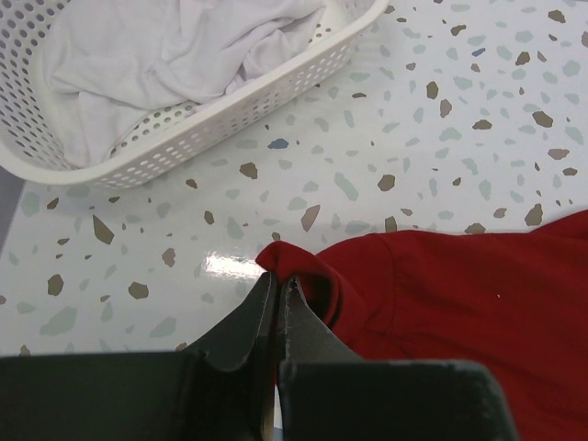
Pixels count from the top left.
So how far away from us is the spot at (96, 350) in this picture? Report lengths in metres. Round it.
0.30 metres or so.

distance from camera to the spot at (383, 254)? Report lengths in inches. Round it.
Maybe 12 inches.

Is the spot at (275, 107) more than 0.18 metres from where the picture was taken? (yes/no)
Yes.

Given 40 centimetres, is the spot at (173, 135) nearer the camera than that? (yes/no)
Yes.

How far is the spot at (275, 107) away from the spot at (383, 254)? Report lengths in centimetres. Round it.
17 centimetres

